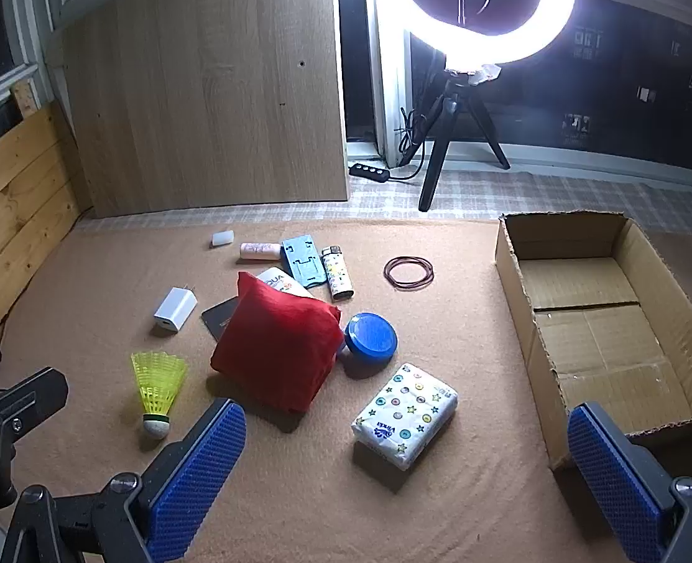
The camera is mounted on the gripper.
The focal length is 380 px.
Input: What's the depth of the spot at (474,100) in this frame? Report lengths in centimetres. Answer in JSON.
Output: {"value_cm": 47.4}
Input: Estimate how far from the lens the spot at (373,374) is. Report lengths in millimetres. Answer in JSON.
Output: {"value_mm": 341}
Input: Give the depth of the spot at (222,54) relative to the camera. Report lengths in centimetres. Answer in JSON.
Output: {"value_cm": 46.6}
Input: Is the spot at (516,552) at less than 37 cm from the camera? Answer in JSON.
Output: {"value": true}
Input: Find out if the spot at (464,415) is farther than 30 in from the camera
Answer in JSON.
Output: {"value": false}
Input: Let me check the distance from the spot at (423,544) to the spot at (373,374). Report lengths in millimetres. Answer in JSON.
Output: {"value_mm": 158}
